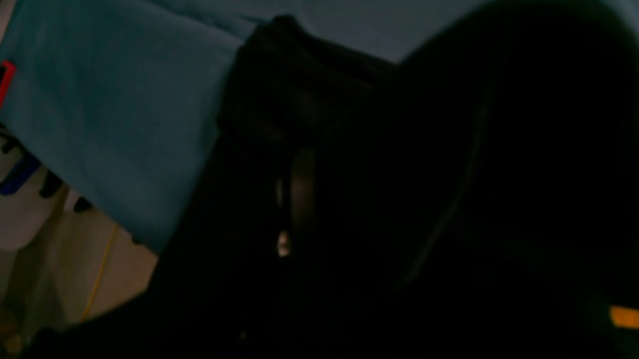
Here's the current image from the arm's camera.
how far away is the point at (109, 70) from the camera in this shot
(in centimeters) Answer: 28.0 cm.
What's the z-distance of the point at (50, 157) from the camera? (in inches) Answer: 11.7 in.
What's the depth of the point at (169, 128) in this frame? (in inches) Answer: 9.5 in.
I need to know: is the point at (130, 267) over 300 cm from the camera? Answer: No.
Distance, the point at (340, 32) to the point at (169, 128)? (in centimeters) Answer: 15.1 cm.
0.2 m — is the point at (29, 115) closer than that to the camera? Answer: No.
